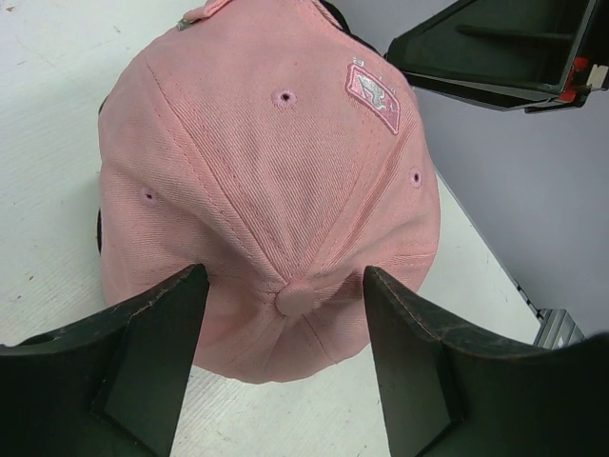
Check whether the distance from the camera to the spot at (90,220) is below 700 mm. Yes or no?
yes

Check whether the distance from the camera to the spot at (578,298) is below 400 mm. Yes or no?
no

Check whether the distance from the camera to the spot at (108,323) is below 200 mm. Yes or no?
yes

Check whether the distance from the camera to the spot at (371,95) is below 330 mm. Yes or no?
yes

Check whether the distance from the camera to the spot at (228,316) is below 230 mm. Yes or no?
yes

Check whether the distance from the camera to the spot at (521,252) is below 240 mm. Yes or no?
no

